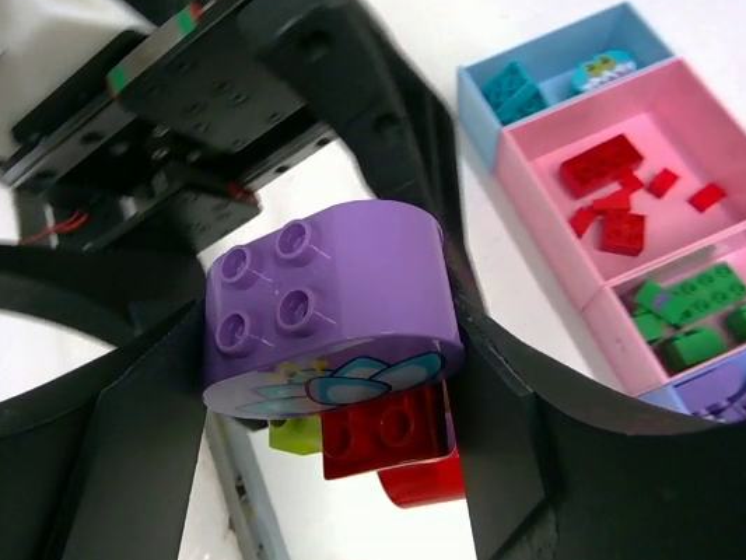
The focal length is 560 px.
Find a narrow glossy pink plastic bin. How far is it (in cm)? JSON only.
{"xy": [662, 107], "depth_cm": 49.6}
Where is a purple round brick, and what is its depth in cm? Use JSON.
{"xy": [329, 311], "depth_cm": 10.7}
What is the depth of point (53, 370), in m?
0.498
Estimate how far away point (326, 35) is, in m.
0.121
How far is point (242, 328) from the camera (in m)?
0.119
